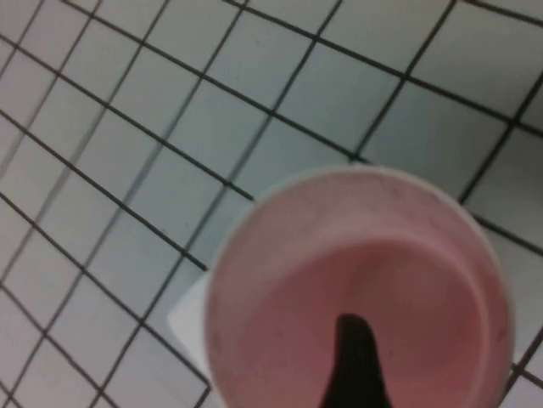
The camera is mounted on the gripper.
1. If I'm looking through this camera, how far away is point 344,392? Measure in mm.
83mm
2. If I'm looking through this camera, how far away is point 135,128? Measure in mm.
289mm
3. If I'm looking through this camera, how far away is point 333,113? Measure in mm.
244mm
